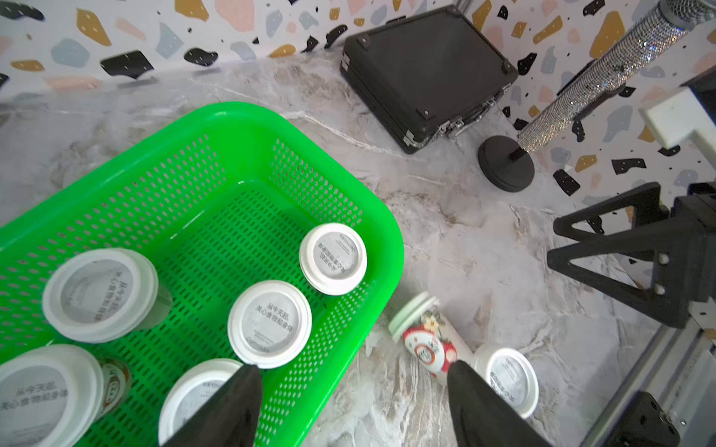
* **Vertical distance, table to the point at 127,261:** 9 centimetres.
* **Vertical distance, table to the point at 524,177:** 2 centimetres.
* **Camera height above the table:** 33 centimetres.
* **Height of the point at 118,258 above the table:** 9 centimetres.
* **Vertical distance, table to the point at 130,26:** 5 centimetres.
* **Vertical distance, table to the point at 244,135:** 7 centimetres.
